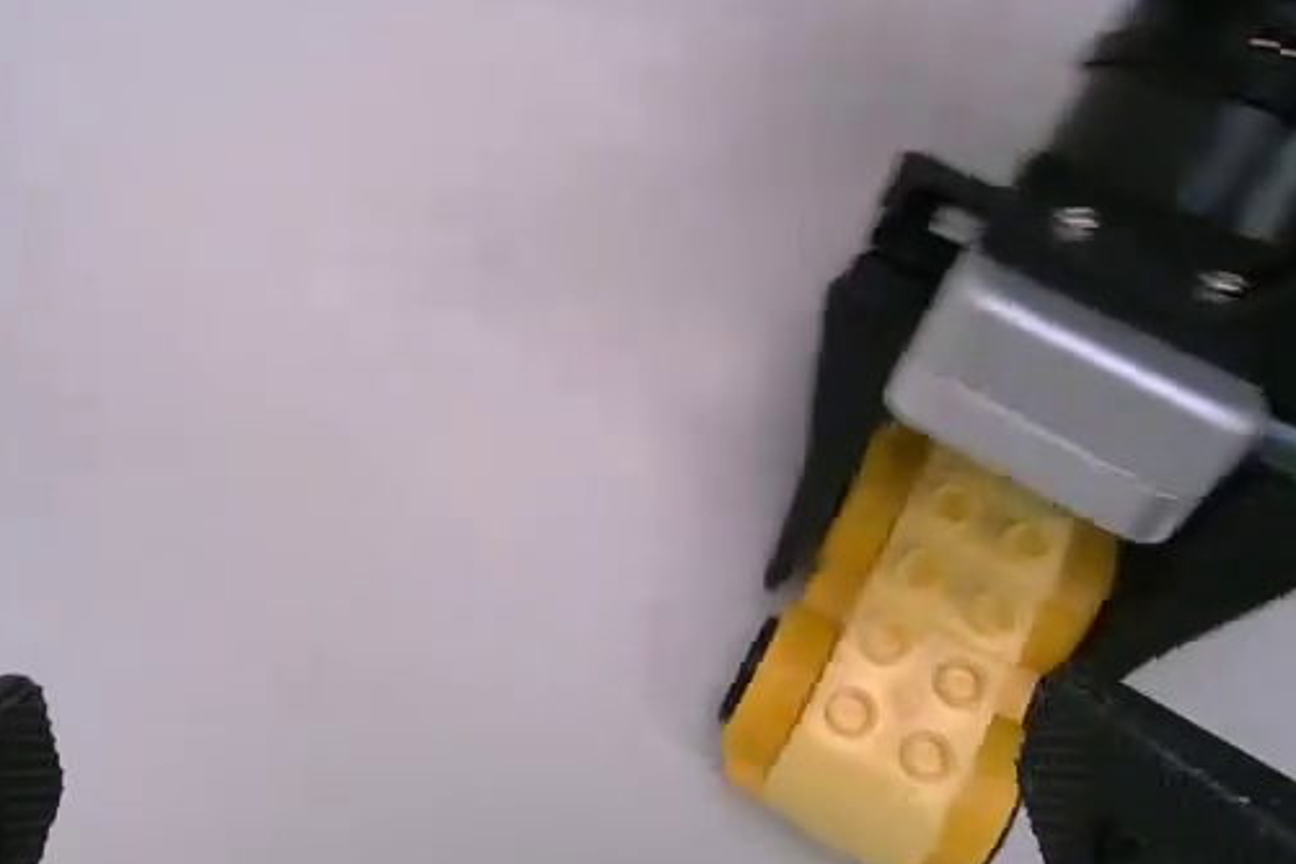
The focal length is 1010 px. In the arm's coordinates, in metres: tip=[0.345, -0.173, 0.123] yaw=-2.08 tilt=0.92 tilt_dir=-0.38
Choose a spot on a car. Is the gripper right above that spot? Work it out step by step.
Car: at (927, 676)
Spot straight below the gripper: (654, 801)
Gap right in the picture ≈ 0.058 m
Gap up in the picture ≈ 0.021 m
Picture right, in the arm's axes = (cos(yaw), sin(yaw)) = (cos(-2.08), sin(-2.08)) = (-0.487, -0.873)
Picture up, in the arm's axes = (-sin(yaw), cos(yaw)) = (0.873, -0.487)
Move = gap right * picture right + gap up * picture up = 0.058 * (-0.487, -0.873) + 0.021 * (0.873, -0.487) = (-0.010, -0.061) m
Goal = tip + move = (0.345, -0.173) + (-0.010, -0.061) = (0.335, -0.234) m
Distance to move = sqrt((-0.010)^2 + (-0.061)^2) = 0.062 m
Lined up (within 0.02 m)? 0.062 >= 0.02, so no
